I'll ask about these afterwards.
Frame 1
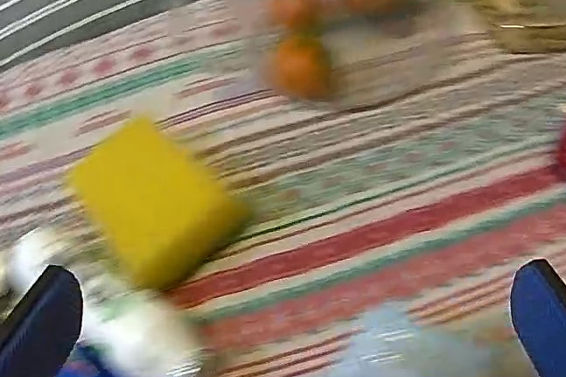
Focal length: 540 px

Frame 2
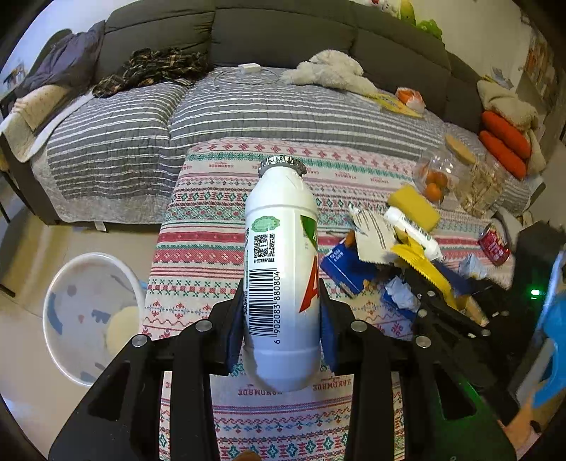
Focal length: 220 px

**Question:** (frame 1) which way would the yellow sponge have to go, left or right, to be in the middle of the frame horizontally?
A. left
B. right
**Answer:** B. right

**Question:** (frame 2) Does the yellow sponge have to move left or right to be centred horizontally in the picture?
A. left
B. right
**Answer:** A. left

